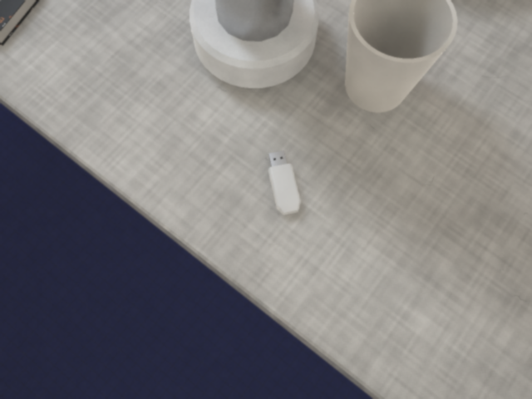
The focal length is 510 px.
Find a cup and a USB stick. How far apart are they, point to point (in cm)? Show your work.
Cup: at (395, 37), depth ≈ 38.9 cm
USB stick: at (283, 184), depth ≈ 37.1 cm
Gap across the image ≈ 14.2 cm
Depth gap = 38.9 − 37.1 = 1.8 cm
Straight-line distance = √(gap across the image² + depth gap²) = √(14.2² + 1.8²) = 14.3 cm
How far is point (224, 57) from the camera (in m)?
0.38
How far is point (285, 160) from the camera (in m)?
0.38
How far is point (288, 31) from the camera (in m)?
0.38
